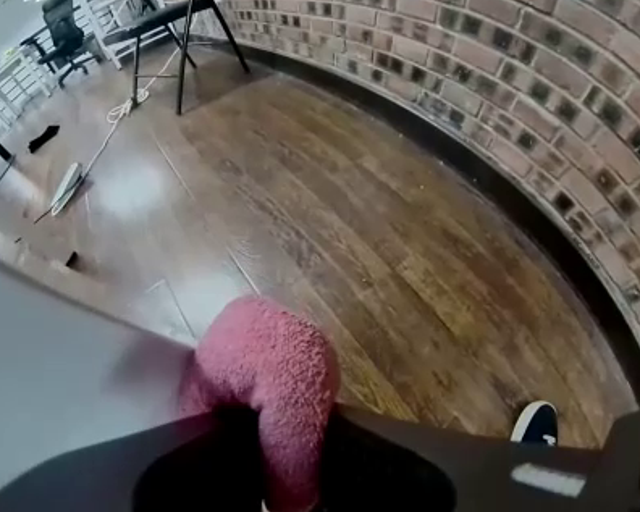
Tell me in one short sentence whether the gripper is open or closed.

The gripper looks closed around something pink and fluffy.

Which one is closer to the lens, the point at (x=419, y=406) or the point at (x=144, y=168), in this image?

the point at (x=419, y=406)

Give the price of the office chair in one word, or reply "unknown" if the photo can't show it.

Unknown

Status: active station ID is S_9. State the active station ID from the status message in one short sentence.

The active station ID is S_9.

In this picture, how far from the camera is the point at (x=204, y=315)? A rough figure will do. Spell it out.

four hundred seventy millimetres

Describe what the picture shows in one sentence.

A gripper holds a fluffy pink item above a wooden floor beside a brick wall, with chairs, a power strip and a cable in the background and part of a dark shoe at the lower right.

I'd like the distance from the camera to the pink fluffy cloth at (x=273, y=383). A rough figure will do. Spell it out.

seventy-four millimetres

